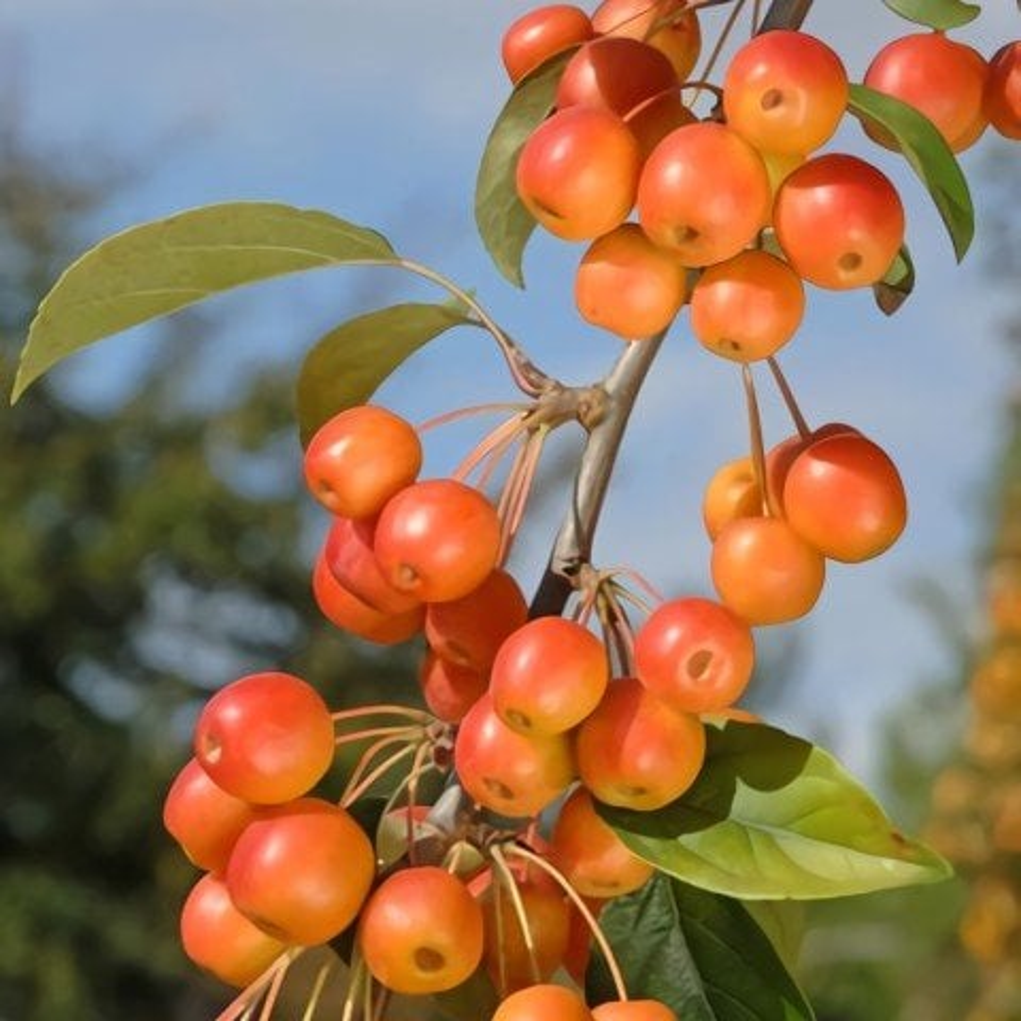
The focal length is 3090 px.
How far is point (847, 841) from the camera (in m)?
0.323
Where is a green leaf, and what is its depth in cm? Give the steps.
Pixel: (186, 271)
Opposite edges: (32, 322), (381, 237)
Size in pixels = √((381 − 32)² + (322 − 237)²) = 359 px
Actual size ≈ 4.0 cm
Distance = focal length × actual size ÷ size in pixels = 3090 × 4.0 ÷ 359 = 34.4 cm
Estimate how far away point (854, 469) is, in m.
0.332
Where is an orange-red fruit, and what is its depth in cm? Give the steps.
Pixel: (303, 871)
Opposite edges: (247, 915), (356, 824)
Size in pixels = √((356 − 247)² + (915 − 824)²) = 142 px
Actual size ≈ 1.5 cm
Distance = focal length × actual size ÷ size in pixels = 3090 × 1.5 ÷ 142 = 32.6 cm
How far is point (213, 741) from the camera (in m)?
0.334
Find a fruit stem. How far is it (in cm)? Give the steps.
Pixel: (581, 911)
Opposite edges: (520, 845), (626, 998)
Size in pixels = √((626 − 520)² + (998 − 845)²) = 186 px
Actual size ≈ 2.0 cm
Distance = focal length × actual size ÷ size in pixels = 3090 × 2.0 ÷ 186 = 33.2 cm
